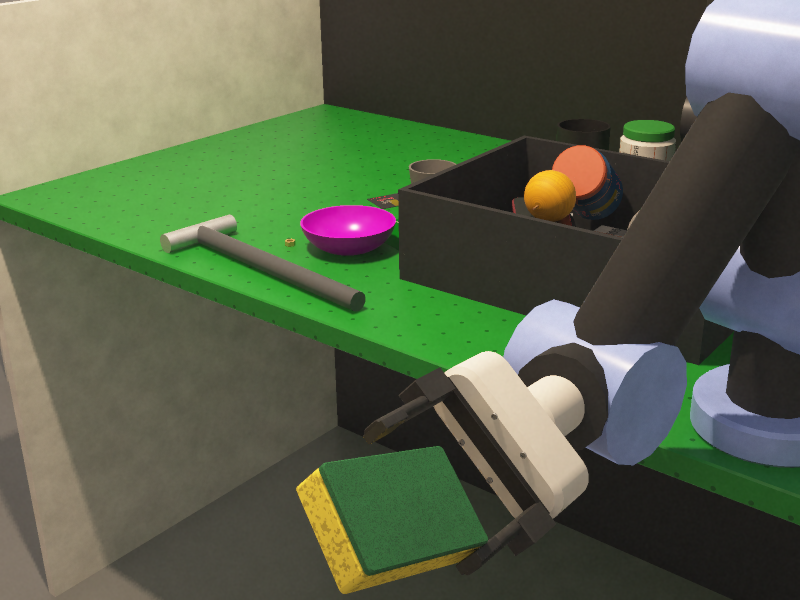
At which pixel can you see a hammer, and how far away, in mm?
(260,260), 1332 mm

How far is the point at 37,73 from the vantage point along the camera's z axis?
64.79 inches

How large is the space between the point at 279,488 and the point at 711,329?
1.36 meters

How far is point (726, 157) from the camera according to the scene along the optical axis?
2.609 feet

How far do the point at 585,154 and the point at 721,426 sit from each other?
0.48m

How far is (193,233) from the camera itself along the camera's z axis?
56.00 inches

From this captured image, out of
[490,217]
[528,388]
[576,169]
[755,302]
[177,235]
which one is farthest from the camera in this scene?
[177,235]

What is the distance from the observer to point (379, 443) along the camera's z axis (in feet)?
7.95

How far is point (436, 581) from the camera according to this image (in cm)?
197.9

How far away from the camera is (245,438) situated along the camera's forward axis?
2254 millimetres

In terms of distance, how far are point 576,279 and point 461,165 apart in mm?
279

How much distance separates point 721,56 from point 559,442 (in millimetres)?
321

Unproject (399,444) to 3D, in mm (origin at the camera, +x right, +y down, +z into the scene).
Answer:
(-1, 333, 2380)

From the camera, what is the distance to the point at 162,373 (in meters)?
2.02

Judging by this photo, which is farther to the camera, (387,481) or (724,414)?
(724,414)

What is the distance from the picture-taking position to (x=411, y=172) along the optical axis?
1.47 metres

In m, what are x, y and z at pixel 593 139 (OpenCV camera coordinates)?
(0.296, -0.246, 1.581)

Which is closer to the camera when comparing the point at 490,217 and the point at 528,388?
the point at 528,388

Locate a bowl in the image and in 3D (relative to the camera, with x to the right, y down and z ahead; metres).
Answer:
[348,226], at (-0.073, -0.104, 1.459)
